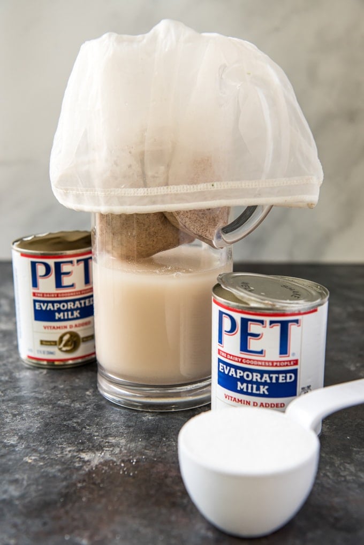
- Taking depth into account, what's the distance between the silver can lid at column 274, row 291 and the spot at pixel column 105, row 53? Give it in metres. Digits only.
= 0.187
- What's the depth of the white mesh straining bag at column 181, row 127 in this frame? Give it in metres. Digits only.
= 0.574
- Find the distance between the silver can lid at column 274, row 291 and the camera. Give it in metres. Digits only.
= 0.595
